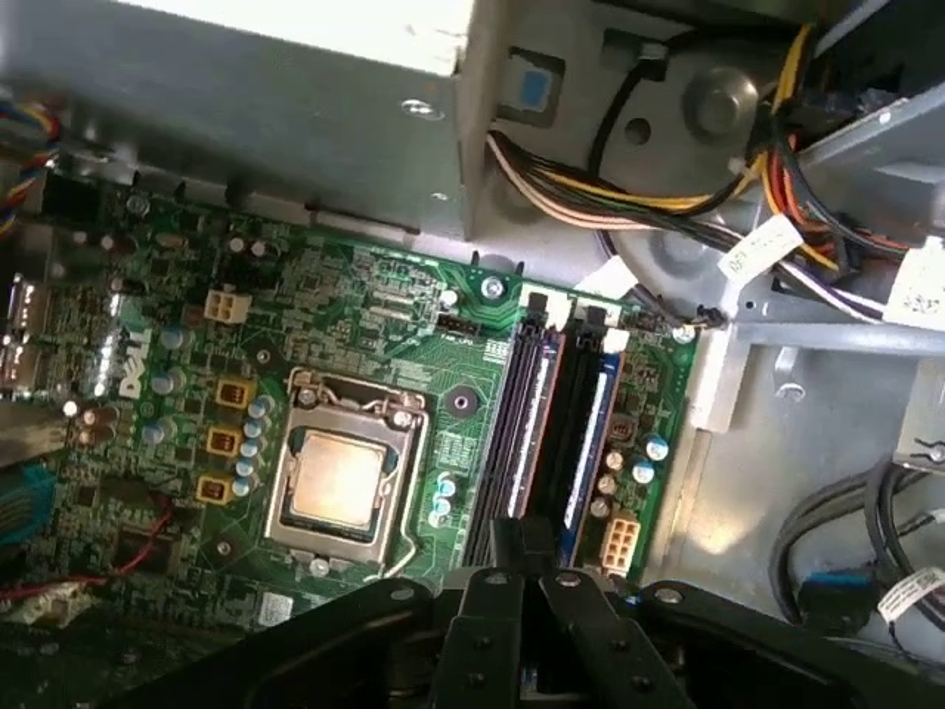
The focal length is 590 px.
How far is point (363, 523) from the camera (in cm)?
21.5
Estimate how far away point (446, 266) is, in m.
0.21
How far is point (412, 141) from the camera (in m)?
0.10
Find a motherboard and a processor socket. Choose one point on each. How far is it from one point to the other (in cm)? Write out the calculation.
Motherboard: at (310, 409), depth ≈ 21.3 cm
Processor socket: at (356, 432), depth ≈ 21.2 cm
Gap across the image ≈ 1.9 cm
Depth gap = 21.3 − 21.2 = 0.1 cm
Straight-line distance = √(gap across the image² + depth gap²) = √(1.9² + 0.1²) = 1.9 cm
